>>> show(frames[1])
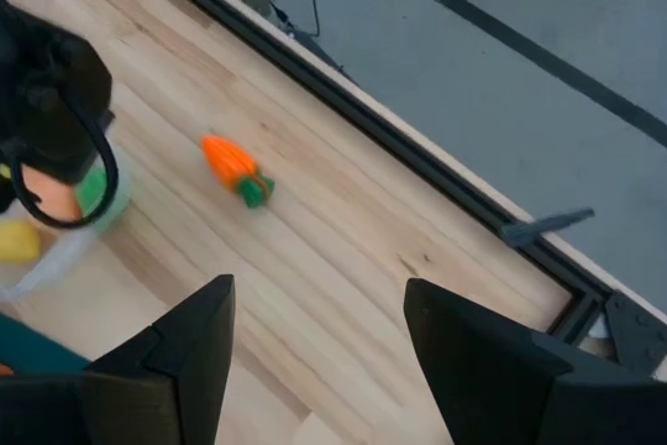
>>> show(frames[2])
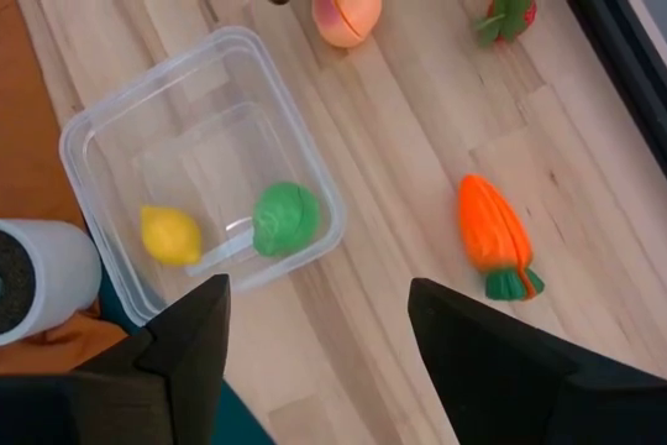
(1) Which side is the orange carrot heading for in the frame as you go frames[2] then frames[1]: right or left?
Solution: Left
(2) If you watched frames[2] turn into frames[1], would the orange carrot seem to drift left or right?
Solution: Left
